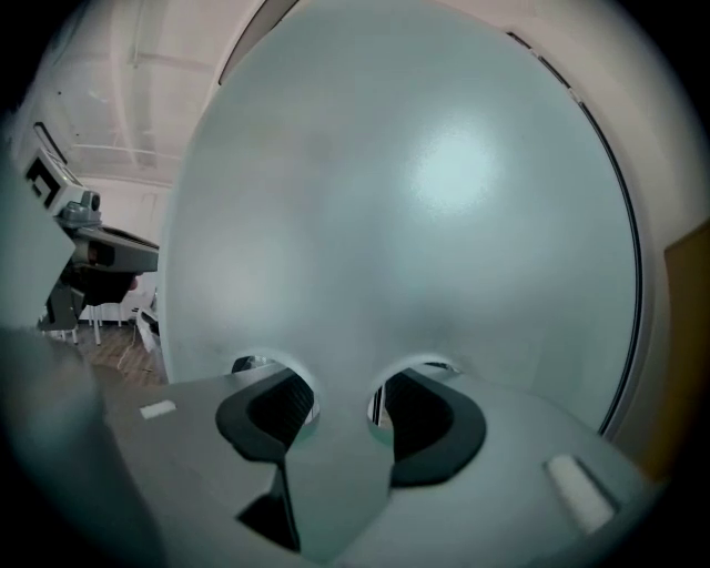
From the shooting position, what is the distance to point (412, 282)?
0.073 metres

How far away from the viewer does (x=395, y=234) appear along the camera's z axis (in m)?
0.072

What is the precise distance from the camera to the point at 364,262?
0.241 feet

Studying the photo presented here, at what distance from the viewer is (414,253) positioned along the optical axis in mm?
72

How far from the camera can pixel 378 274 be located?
2.90 inches

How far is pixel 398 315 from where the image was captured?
0.074 meters
